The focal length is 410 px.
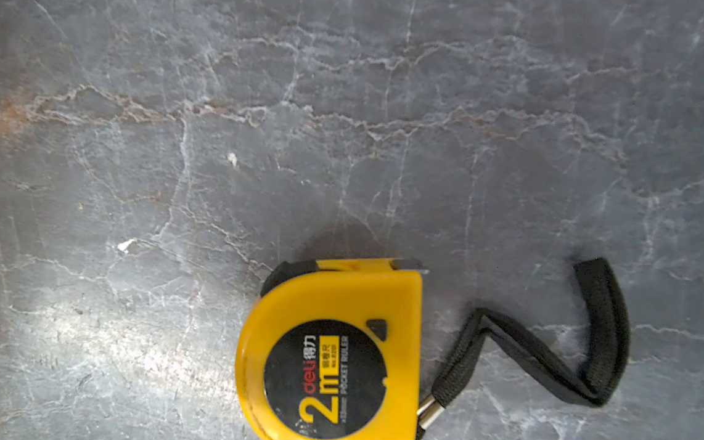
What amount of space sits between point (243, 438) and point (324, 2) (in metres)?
0.142

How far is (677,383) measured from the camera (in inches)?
5.93

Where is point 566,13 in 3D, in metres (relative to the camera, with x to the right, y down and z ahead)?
(0.059, -0.054, 0.135)

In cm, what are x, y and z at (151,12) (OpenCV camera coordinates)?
(-6.3, -6.0, 12.8)

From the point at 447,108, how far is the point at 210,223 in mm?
83

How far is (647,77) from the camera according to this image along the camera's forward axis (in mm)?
139

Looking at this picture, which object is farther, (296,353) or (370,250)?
(370,250)

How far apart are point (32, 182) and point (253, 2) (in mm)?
94

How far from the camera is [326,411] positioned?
0.118 meters

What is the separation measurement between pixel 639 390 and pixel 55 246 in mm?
206

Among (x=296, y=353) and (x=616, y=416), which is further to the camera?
(x=616, y=416)

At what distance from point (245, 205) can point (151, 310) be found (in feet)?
0.165

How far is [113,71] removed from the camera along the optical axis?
12.9 cm

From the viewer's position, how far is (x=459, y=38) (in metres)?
0.134

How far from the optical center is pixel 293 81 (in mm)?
133

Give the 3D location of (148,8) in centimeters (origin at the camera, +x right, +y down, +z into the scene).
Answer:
(-6.4, -6.1, 12.8)

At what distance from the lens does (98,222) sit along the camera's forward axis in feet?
0.439

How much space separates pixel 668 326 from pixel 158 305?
0.558 ft

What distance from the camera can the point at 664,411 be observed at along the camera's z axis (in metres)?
0.152

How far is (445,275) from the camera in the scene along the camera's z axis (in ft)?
0.466
